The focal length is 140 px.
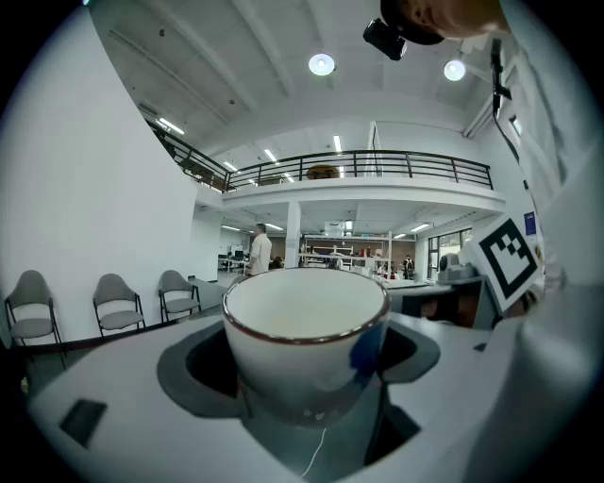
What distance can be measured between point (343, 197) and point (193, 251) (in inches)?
189.92

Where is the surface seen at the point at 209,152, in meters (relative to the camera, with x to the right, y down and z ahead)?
(-3.746, -3.702, 4.684)

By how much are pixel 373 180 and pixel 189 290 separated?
142.48 inches

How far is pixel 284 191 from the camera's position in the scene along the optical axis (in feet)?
10.288

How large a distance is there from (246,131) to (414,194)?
17.474 feet

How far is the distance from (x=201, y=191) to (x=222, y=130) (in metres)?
3.271

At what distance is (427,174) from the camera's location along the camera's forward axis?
2.381 m

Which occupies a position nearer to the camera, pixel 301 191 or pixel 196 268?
pixel 301 191

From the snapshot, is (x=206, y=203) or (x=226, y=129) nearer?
(x=206, y=203)

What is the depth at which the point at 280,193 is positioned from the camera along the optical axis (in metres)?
3.217

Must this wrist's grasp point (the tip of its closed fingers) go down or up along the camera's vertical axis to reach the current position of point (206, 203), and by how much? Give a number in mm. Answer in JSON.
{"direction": "up", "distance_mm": 1100}

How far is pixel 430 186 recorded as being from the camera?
2.186 m

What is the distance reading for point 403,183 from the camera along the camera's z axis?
2.366 meters

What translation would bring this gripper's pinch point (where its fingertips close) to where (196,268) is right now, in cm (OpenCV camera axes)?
(-362.3, 84.1, 414.1)

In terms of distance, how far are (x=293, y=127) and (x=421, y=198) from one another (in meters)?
3.878

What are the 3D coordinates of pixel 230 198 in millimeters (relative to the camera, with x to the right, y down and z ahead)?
(-1993, -1241, 3689)

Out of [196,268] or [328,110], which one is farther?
[196,268]

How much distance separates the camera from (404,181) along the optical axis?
236.1 centimetres

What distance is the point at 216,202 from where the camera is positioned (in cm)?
365.9

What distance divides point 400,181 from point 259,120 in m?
4.619

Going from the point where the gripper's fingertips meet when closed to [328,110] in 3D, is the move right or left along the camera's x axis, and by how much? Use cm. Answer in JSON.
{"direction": "right", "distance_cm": 74.4}

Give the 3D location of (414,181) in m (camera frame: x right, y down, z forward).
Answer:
(2.268, -1.225, 2.295)

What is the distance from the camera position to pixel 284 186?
3.102m

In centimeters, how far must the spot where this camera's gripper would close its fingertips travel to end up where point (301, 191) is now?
318.2

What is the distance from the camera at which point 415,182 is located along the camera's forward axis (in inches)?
90.13
